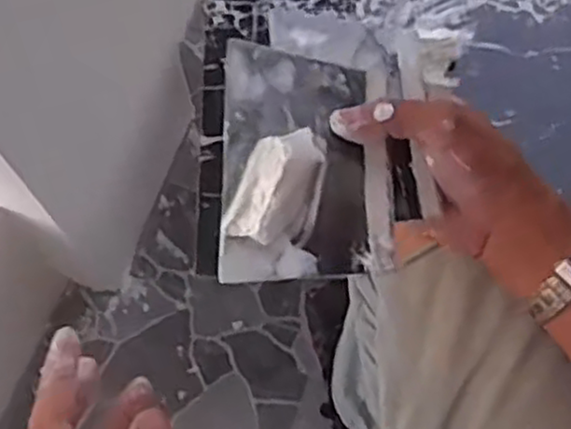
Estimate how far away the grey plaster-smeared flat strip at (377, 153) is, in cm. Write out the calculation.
Edges: (373, 62), (382, 270)
Physical span: about 12.1 cm
Span in the image = sqrt((382 - 373)^2 + (270 - 62)^2) = 208 px
Focal length: about 730 px
Distance from the camera = focal length * physical span / span in the image = 730 * 12.1 / 208 = 42.5 cm
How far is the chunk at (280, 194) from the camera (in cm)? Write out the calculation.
Edges: (270, 136), (270, 245)
Physical span: about 5.9 cm
Span in the image = 245 - 136 = 109 px
Distance from the camera = focal length * physical span / span in the image = 730 * 5.9 / 109 = 39.5 cm
